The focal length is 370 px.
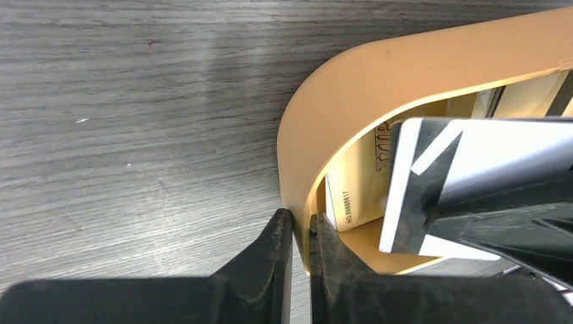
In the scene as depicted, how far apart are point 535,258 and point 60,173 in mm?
165

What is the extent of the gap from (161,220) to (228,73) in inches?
2.65

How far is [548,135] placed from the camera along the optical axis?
111 millimetres

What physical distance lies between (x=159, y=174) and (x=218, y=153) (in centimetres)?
2.3

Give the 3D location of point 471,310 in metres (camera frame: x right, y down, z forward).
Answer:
(0.016, 0.013, 0.031)

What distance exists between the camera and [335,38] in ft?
0.424

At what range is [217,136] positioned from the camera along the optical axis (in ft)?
0.442

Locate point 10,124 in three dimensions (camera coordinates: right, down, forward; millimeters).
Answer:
(-75, -10, 103)

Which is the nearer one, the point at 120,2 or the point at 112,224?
the point at 120,2

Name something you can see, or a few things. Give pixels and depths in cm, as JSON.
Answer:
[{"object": "white credit card", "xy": [506, 153], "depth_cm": 11.8}]

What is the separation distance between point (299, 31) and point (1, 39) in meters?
0.079

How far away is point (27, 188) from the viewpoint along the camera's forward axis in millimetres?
117

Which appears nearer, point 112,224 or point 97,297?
point 97,297

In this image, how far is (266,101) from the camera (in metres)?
0.134

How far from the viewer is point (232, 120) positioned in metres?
0.133

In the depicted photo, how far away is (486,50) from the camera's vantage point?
0.112m

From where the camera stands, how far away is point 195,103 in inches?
4.83

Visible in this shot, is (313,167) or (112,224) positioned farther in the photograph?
(112,224)
